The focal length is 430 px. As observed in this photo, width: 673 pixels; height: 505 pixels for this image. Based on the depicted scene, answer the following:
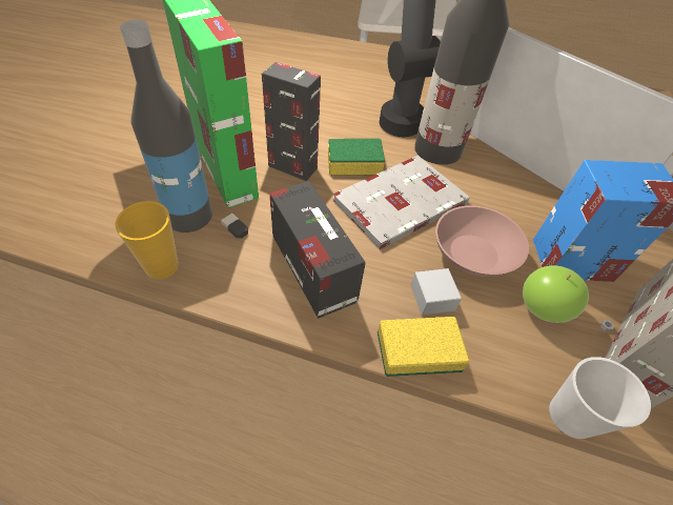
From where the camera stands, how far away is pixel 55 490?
3.649ft

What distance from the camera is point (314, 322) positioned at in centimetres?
58.6

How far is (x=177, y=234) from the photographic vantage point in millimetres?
666

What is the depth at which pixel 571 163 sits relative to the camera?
0.734m

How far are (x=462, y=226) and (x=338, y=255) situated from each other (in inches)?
9.88

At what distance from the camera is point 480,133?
846 mm

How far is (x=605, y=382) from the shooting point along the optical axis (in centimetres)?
51.0

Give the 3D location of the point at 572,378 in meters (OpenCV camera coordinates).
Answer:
(0.244, 0.131, 0.476)

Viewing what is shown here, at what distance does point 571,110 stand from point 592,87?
0.047m

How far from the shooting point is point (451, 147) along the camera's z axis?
0.778 meters

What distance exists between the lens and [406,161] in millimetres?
784

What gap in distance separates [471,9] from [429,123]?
7.24 inches

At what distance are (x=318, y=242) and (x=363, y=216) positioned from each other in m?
0.163

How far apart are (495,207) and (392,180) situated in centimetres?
17.4

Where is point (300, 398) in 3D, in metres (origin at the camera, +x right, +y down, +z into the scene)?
(-0.113, 0.447, 1.326)

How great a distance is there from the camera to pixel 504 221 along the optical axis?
0.681 meters

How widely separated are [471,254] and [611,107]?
269mm

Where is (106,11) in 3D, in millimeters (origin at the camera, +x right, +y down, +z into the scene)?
(-633, -665, 1143)
